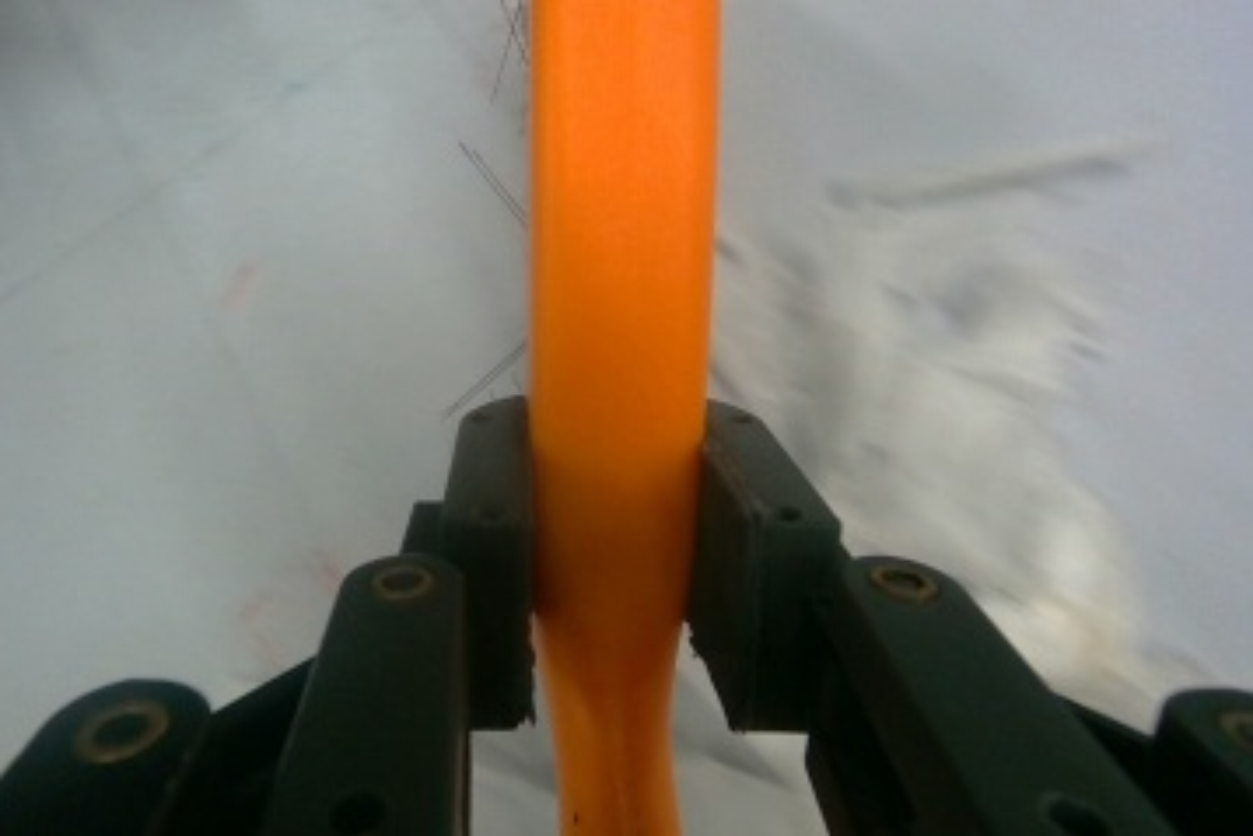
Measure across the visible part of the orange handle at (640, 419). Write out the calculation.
Physical size ≈ 2.1 cm
Edge pixels: (530, 419), (701, 419)
Size in the image = 701 - 530 = 171 px
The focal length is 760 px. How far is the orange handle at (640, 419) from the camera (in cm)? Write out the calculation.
Depth = focal length × physical size / size in the image = 760 × 2.1 / 171 = 9.3 cm
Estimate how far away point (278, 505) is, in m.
0.178
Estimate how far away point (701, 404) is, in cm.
9.3
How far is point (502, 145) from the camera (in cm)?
18.5
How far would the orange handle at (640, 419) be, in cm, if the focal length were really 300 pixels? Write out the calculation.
Depth = focal length × physical size / size in the image = 300 × 2.1 / 171 = 3.7 cm
